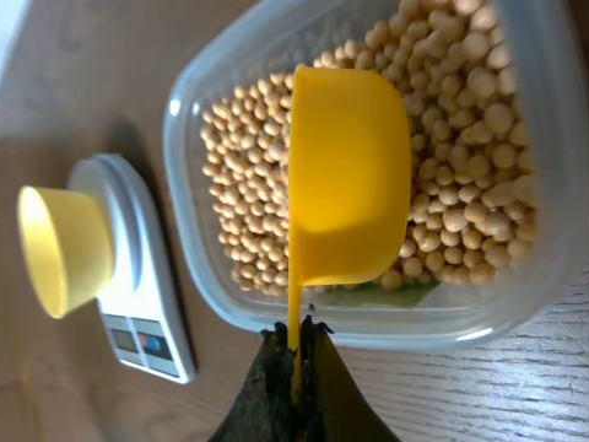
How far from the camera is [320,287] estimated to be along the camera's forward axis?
0.518 ft

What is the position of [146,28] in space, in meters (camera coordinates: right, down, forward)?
(-0.122, -0.159, 0.323)

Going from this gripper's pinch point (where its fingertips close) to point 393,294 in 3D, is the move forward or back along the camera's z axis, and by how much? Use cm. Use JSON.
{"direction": "forward", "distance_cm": 4.1}

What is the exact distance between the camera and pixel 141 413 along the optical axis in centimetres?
46.8

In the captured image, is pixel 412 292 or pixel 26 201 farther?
pixel 26 201

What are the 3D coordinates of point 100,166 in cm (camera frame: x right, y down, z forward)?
(-17.5, -4.9, 35.2)

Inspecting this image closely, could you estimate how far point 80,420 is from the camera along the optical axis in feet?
2.219

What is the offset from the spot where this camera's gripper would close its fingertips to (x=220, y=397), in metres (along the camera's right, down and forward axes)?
(-0.061, 0.116, 0.242)

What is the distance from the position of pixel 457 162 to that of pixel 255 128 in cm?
8.5

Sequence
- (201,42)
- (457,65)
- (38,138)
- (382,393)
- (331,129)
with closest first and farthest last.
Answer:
(331,129)
(457,65)
(382,393)
(201,42)
(38,138)

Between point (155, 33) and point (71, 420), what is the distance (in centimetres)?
72.1

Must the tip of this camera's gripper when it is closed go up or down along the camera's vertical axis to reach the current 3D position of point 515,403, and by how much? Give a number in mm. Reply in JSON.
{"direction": "down", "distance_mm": 42}

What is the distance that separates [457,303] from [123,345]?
0.403 m

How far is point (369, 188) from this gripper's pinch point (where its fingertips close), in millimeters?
47

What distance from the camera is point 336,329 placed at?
0.443 ft

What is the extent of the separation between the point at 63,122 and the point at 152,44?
25.2 centimetres

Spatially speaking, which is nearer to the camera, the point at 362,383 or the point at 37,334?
the point at 362,383

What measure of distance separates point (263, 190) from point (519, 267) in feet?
0.334

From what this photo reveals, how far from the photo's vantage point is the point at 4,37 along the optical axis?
58.5 cm

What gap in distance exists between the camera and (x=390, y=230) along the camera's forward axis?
10.0 cm

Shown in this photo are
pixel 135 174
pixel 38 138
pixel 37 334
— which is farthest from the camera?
pixel 37 334

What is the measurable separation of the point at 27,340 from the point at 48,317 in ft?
0.844

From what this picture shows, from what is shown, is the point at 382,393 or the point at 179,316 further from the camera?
the point at 179,316

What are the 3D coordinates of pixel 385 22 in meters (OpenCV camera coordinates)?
(0.029, -0.064, 0.128)

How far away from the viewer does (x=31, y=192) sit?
1.131 feet

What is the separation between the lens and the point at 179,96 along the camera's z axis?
17.4cm

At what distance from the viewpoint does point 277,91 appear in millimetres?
158
